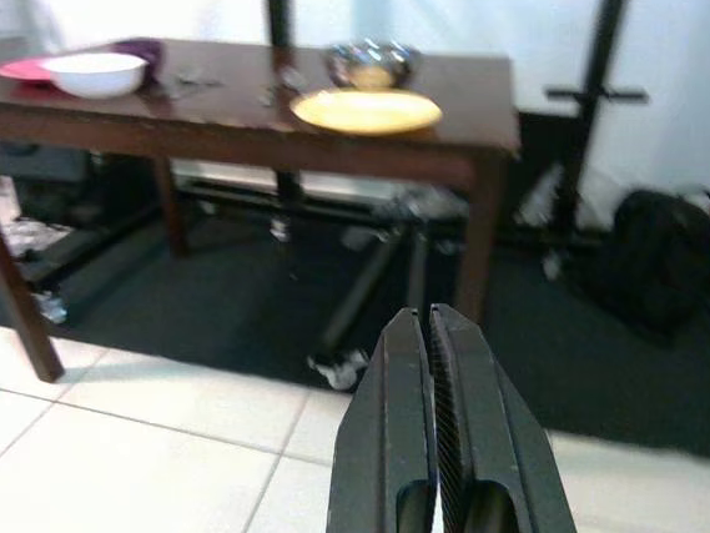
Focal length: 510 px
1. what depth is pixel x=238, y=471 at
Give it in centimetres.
Approx. 88.4 cm.
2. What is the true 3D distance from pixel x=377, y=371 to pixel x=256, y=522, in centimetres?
Approx. 83.0 cm.
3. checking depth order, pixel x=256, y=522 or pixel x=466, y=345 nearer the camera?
Pixel x=466, y=345.
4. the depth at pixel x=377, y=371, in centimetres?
Approx. 8.4 cm.
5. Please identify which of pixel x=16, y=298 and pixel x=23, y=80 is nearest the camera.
Pixel x=23, y=80.
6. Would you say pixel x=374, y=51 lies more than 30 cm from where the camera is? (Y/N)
Y.
